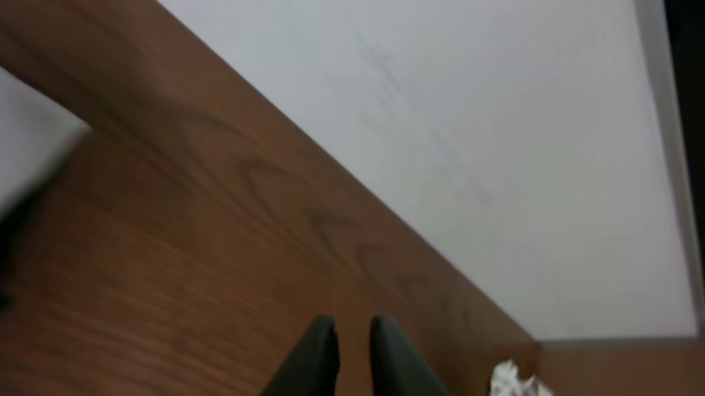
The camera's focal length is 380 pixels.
### The point at (120,113) — depth? Roughly is fine.
~310 mm

### Order the point at (338,55) and the point at (106,143) by distance to the camera: which is closest?
the point at (106,143)

### Depth comparison between the point at (571,242) and the point at (539,116): which is farther?
the point at (571,242)

